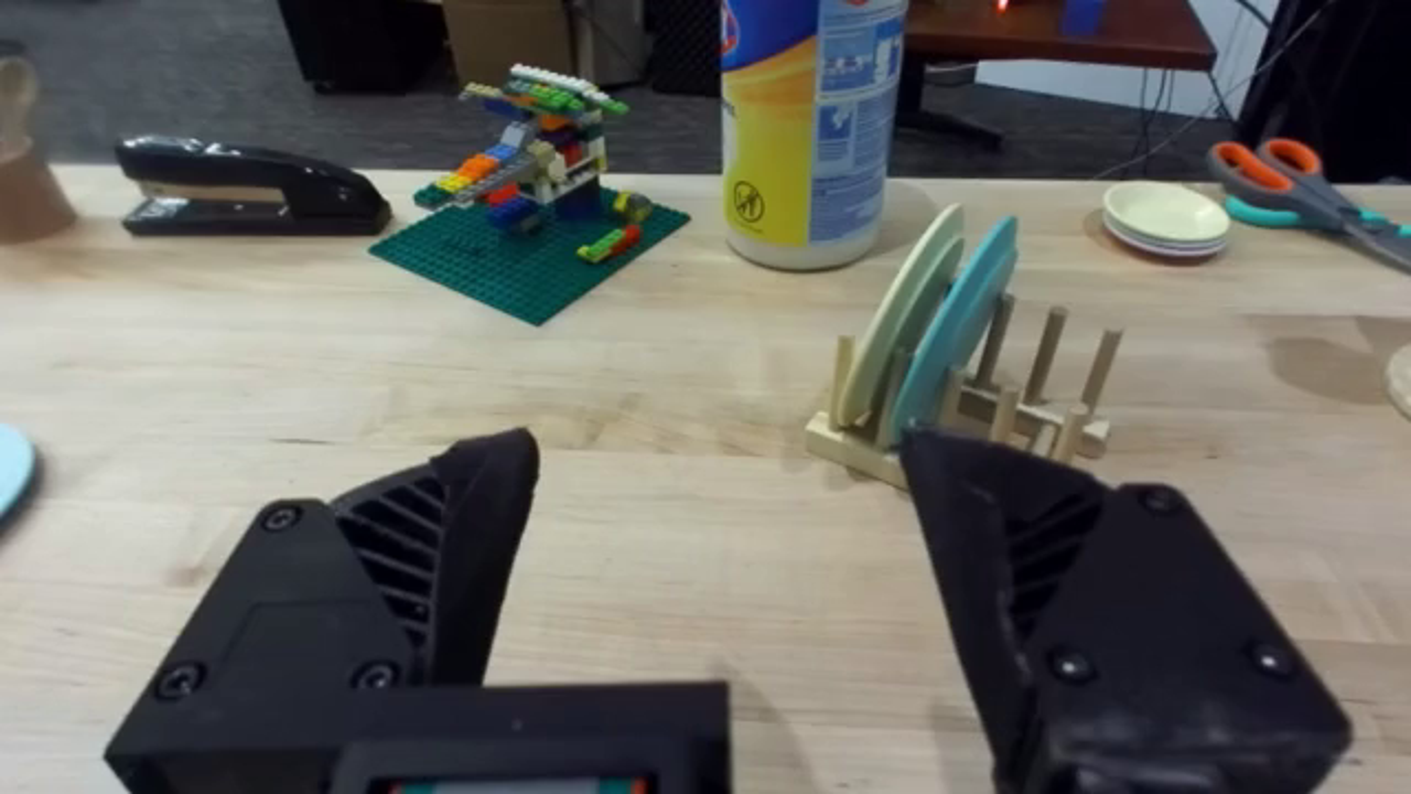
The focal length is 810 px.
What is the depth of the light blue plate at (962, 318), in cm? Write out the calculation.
Physical span ≈ 10.3 cm
Opposite edges: (894, 438), (1016, 228)
Apparent span = sqrt((1016 - 894)^2 + (438 - 228)^2) = 243 px
Depth = focal length * physical span / apparent span = 810 * 10.3 / 243 = 34.3 cm
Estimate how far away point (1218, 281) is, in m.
0.515
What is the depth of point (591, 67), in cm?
309.3
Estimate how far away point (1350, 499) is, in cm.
37.5
